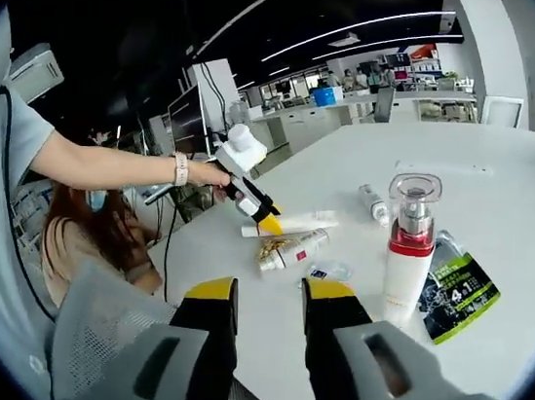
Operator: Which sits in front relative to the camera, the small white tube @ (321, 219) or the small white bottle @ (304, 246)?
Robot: The small white bottle.
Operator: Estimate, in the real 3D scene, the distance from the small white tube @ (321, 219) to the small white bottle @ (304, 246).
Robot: 0.082 meters.
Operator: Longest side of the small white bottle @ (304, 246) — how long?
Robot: 0.116 meters.
